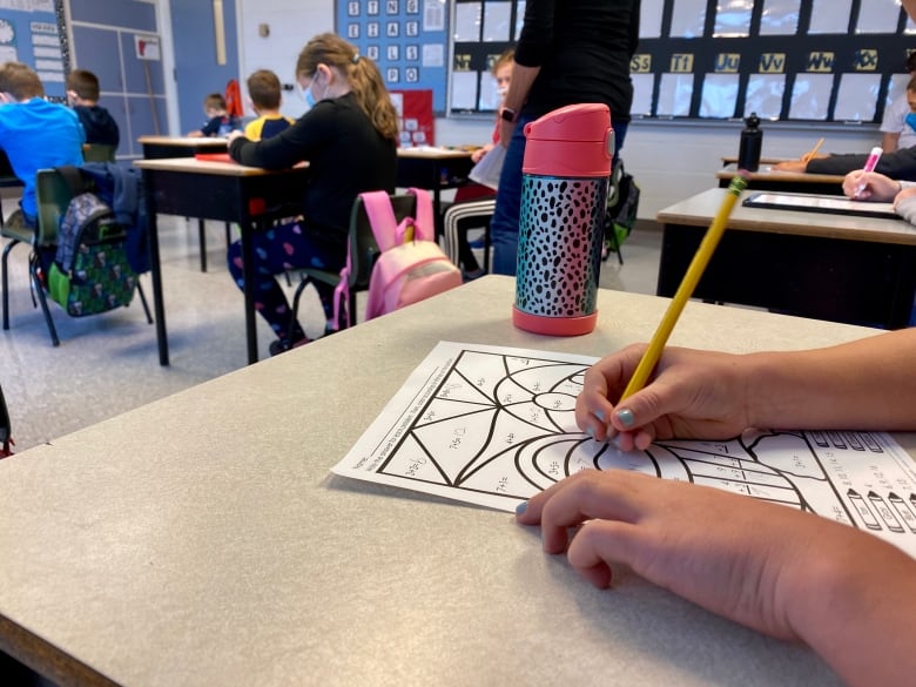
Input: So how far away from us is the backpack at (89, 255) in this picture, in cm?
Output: 273.2 centimeters
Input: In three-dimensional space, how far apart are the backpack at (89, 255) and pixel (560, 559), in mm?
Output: 2229 millimeters
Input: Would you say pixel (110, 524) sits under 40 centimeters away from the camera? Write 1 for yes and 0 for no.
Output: 0
